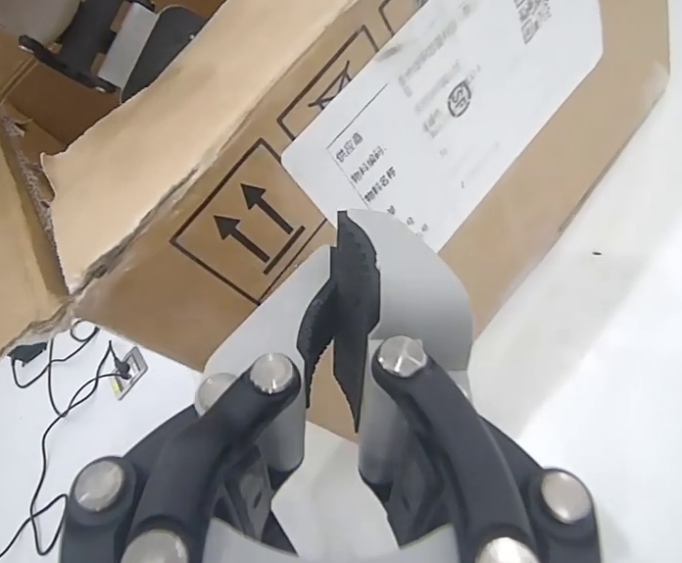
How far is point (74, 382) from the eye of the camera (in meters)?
1.388

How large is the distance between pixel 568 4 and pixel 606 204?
9.9cm

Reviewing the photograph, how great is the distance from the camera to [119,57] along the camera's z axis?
0.203 m

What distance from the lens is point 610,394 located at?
0.598ft

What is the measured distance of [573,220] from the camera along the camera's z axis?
223 mm

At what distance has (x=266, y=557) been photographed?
2.41 inches

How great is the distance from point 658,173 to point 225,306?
0.676 feet

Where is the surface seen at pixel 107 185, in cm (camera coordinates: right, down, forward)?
(-6.7, -2.7, 13.1)

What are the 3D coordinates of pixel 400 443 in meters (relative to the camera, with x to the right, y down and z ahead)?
(0.010, 0.029, 0.084)

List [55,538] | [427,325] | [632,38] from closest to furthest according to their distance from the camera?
[427,325] → [632,38] → [55,538]

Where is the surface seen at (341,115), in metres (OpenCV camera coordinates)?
(-0.001, -0.044, 0.123)

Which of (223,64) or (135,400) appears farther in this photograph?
(135,400)

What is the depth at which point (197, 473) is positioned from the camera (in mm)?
69

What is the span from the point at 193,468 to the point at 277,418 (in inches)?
0.68

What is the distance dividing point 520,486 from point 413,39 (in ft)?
0.364

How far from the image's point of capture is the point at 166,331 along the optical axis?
0.124 metres

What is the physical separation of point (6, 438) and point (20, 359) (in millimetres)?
274

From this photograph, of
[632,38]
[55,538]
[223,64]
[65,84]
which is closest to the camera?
[223,64]

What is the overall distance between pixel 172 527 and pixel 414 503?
4.0 cm

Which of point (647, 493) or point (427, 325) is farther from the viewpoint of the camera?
point (647, 493)

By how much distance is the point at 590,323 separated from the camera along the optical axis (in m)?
0.199

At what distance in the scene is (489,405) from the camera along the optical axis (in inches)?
8.03
